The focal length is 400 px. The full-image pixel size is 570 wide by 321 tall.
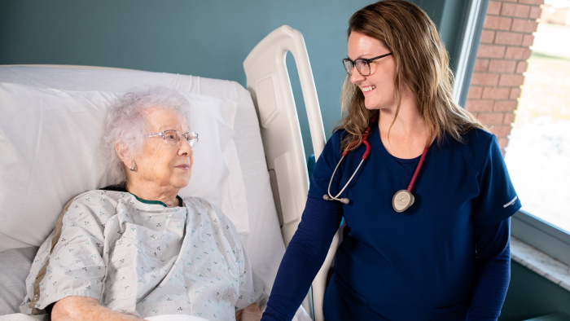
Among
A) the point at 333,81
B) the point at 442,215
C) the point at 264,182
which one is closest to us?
the point at 442,215

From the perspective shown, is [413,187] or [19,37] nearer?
[413,187]

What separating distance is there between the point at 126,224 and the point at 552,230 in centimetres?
199

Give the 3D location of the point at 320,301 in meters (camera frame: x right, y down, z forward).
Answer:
(0.13, 0.53, 1.52)

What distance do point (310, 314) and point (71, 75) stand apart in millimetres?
1347

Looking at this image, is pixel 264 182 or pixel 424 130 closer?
pixel 424 130

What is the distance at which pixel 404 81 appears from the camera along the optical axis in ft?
4.09

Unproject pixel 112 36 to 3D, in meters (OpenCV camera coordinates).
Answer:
(-0.86, -0.62, 2.01)

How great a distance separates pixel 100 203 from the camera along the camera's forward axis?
1.28 meters

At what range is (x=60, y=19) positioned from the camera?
1.89m

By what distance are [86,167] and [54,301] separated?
511 millimetres

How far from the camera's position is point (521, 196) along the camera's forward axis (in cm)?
235

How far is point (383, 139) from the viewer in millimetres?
1328

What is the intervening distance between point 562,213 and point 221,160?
174 cm

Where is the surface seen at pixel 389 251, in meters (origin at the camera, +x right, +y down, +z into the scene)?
(0.33, 0.28, 1.26)

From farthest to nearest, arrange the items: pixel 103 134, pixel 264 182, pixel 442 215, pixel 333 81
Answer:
1. pixel 333 81
2. pixel 264 182
3. pixel 103 134
4. pixel 442 215

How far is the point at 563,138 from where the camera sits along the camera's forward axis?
2.12m

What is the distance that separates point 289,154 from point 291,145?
0.04m

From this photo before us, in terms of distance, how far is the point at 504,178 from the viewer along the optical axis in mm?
1238

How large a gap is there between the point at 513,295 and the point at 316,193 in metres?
1.36

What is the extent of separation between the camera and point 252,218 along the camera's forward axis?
68.4 inches

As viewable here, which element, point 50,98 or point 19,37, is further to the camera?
point 19,37

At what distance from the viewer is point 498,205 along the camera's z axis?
1.23 meters
